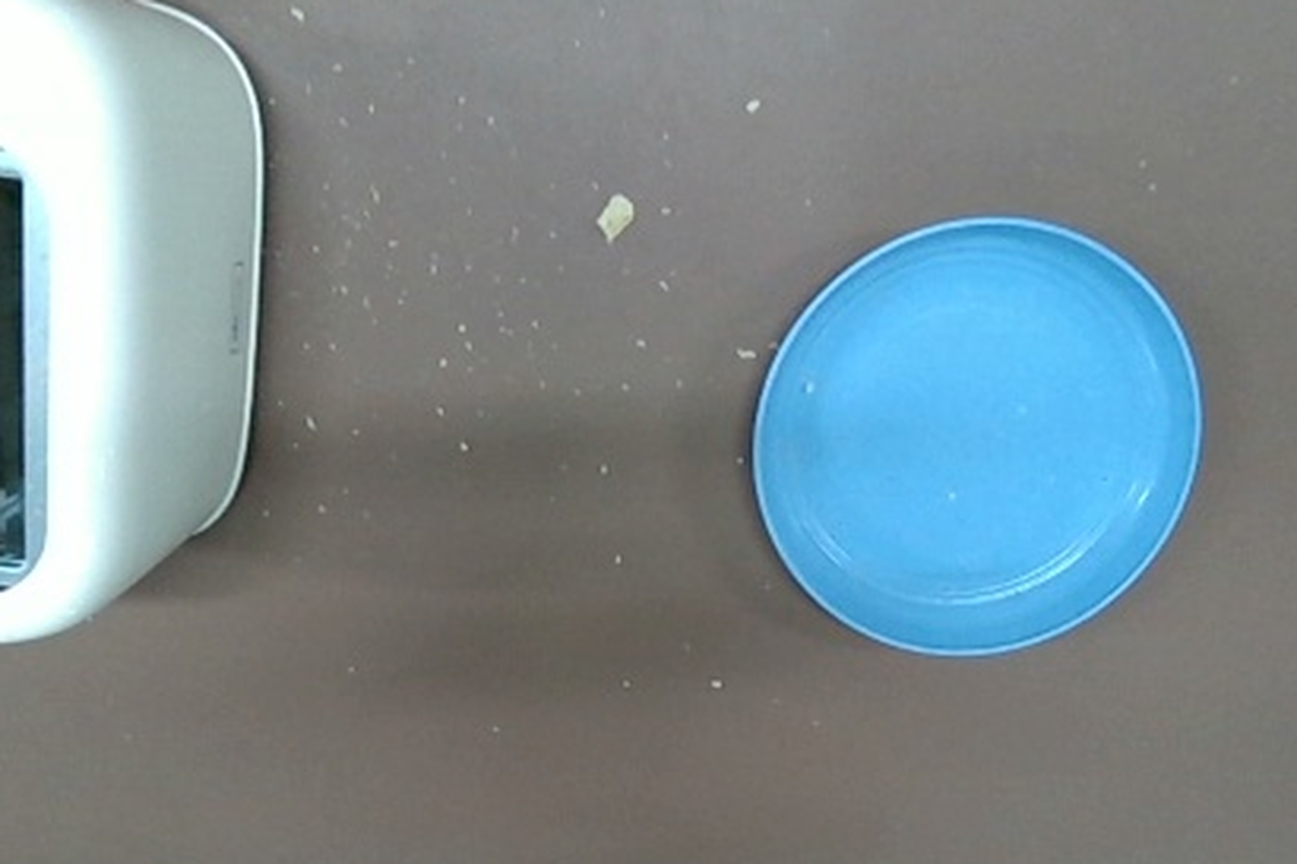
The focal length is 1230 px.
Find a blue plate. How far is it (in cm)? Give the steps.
Position in the image: (975, 422)
Edge pixels: (816, 598), (1140, 273)
Span in pixels = √((1140 - 816)² + (598 - 273)²) = 459 px
True span ≈ 19.9 cm
Distance from the camera = focal length · true span / span in pixels = 1230 · 19.9 / 459 = 53.3 cm
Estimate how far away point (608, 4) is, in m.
0.51
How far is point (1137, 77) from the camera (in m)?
0.52
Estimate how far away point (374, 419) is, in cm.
55.9
